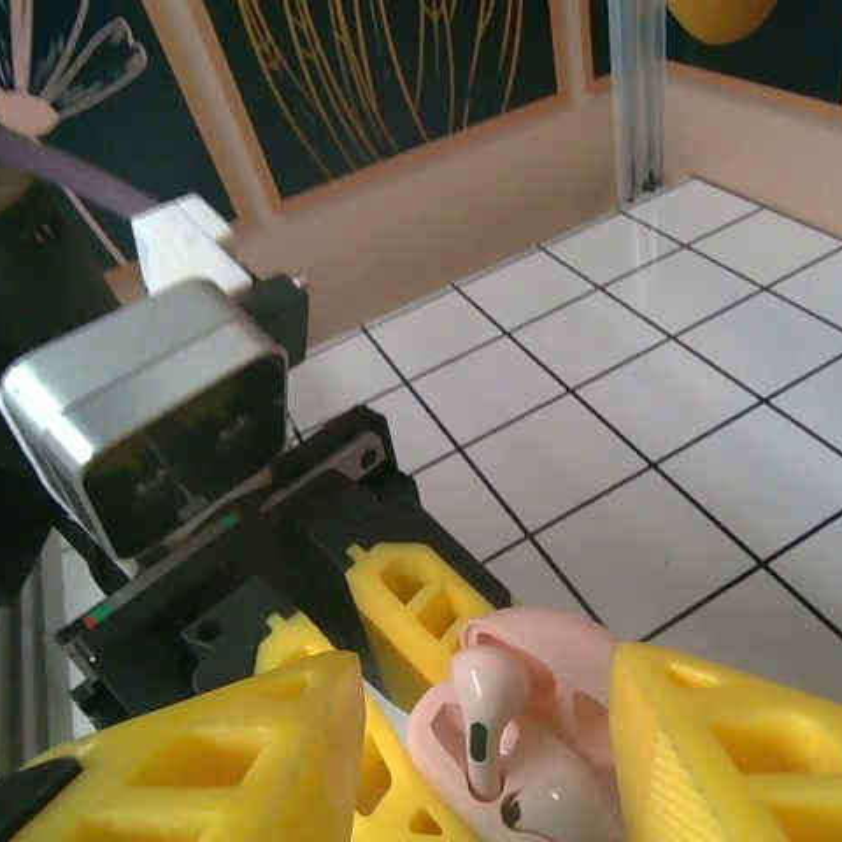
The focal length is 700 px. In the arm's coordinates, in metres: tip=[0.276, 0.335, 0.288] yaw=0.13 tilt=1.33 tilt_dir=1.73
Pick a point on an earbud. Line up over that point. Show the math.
Earbud: at (490, 679)
Going straight down, the gripper lands at: (519, 801)
Error right in the image ≈ -0.003 m
Error up in the image ≈ 0.016 m
Image right, in the arm's axes = (cos(yaw), sin(yaw)) = (cos(0.13), sin(0.13)) = (0.992, 0.130)
Image up, in the arm's axes = (-sin(yaw), cos(yaw)) = (-0.130, 0.992)
Move = error right × image right + error up × image up = -0.003 × (0.992, 0.130) + 0.016 × (-0.130, 0.992) = (-0.005, 0.015) m
Target = tip + move = (0.276, 0.335) + (-0.005, 0.015) = (0.271, 0.350) m
Distance to move = √((-0.005)² + 0.015²) = 0.016 m
Lined up before the move (within 0.02 m)? 0.016 < 0.02, so yes
